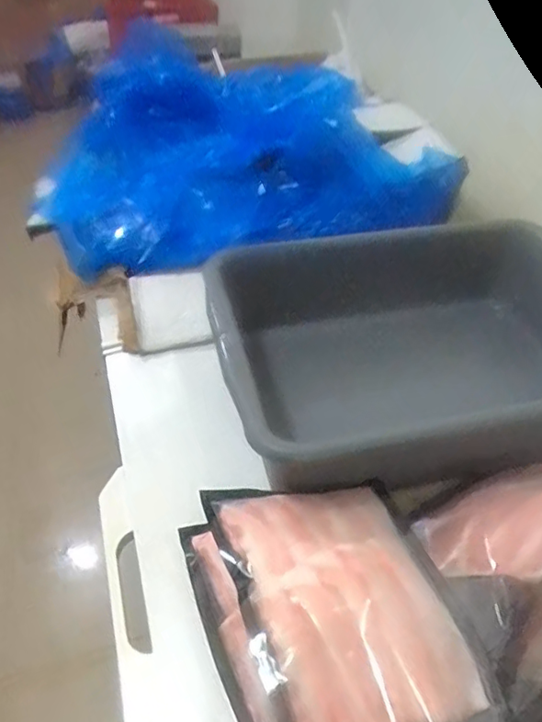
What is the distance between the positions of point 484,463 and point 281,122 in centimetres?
81.6

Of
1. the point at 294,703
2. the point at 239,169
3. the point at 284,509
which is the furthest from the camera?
the point at 239,169

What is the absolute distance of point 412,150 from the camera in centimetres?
102.8

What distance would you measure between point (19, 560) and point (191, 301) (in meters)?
1.370

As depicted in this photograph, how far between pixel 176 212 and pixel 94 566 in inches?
49.44

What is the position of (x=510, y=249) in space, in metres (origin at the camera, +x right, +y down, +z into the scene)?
(0.357, -0.166, 0.845)

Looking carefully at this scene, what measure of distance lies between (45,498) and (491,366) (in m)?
1.517

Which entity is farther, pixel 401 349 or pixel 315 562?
pixel 401 349

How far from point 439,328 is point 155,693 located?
64.2cm

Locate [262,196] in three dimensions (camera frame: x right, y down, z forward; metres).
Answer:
(-0.017, -0.323, 1.110)

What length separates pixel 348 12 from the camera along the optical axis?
1.147m

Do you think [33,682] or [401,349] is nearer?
[401,349]

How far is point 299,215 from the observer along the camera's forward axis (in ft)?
3.358

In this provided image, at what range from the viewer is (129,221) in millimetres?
1127

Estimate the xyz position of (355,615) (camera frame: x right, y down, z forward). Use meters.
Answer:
(0.068, 0.207, 0.461)

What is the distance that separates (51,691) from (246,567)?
1.309 metres

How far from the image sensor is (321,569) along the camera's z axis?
0.491 metres

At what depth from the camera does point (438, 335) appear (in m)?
0.905

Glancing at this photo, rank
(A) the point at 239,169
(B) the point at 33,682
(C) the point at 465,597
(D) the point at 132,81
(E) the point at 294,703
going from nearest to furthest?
(E) the point at 294,703 → (C) the point at 465,597 → (D) the point at 132,81 → (A) the point at 239,169 → (B) the point at 33,682

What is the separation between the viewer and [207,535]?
1.921ft

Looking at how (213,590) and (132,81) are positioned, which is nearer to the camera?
(213,590)

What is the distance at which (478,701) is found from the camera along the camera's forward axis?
17.30 inches

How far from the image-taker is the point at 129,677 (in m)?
0.528
